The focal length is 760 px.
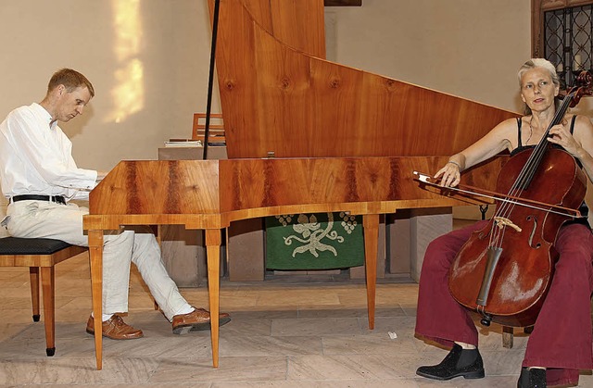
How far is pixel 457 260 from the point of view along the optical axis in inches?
96.7

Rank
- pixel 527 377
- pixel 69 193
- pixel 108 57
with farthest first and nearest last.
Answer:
pixel 108 57 > pixel 69 193 > pixel 527 377

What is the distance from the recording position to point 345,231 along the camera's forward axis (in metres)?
4.37

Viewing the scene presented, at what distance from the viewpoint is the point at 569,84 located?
6543mm

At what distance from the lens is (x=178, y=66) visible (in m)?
7.04

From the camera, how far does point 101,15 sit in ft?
20.3

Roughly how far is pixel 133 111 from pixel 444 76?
313 centimetres

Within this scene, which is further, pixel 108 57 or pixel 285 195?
pixel 108 57

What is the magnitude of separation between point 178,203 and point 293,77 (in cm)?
75

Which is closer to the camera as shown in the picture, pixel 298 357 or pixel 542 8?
pixel 298 357

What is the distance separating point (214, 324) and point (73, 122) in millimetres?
3932

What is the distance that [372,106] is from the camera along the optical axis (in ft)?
10.2

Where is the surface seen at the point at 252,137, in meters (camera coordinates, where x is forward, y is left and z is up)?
(3.14, 0.18, 0.23)

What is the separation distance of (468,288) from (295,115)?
3.66 feet

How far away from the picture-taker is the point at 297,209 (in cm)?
286

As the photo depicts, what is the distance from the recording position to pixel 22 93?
5781 mm

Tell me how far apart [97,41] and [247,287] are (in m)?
2.88

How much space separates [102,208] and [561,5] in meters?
5.08

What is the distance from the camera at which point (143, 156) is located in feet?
22.0

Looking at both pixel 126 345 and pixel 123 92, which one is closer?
pixel 126 345

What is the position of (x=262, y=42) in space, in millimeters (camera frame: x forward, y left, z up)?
(2908, 130, 584)

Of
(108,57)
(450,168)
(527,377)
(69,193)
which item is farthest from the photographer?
(108,57)

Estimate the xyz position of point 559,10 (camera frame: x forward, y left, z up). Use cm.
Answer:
(653, -227, 158)
